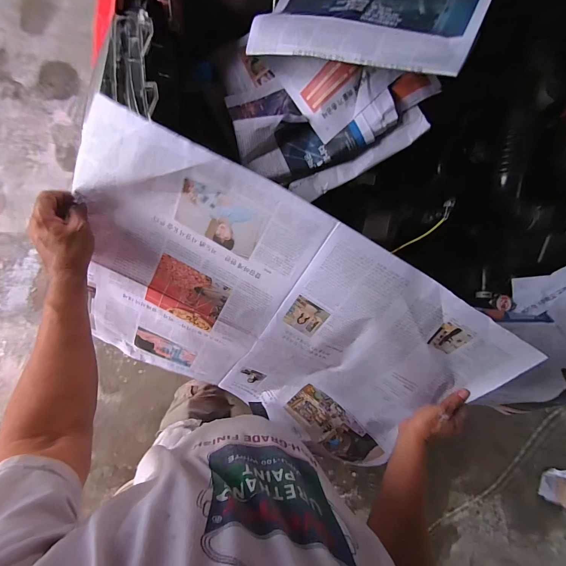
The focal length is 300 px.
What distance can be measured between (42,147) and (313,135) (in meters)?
1.421

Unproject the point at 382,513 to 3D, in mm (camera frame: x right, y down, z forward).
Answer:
(152, 359, 451)

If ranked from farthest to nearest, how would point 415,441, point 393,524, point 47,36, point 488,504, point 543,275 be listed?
point 47,36 > point 488,504 > point 543,275 > point 415,441 > point 393,524

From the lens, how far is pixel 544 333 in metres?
0.624

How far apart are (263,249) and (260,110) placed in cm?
36.8

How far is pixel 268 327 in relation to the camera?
560 mm

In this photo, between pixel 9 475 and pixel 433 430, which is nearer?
pixel 9 475

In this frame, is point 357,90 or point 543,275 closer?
point 357,90

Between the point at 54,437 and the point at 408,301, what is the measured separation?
19.93 inches

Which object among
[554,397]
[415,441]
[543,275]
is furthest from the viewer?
[543,275]

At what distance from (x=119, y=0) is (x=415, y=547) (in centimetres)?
98.6

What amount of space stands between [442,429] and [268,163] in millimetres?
603

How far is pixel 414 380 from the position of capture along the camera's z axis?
546 mm

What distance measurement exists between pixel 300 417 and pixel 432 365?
32.0 centimetres

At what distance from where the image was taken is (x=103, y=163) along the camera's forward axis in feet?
1.411

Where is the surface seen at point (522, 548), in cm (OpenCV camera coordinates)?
(112.9, 125.8, 138.5)

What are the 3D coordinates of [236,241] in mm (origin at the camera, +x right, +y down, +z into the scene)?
(-75, -63, 490)

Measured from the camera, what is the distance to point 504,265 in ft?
2.588

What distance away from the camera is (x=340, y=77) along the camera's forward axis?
0.633 m

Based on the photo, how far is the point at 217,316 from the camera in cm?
56.1

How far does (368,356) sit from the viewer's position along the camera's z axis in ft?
1.793

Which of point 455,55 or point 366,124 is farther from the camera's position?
point 366,124

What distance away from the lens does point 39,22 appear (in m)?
1.539
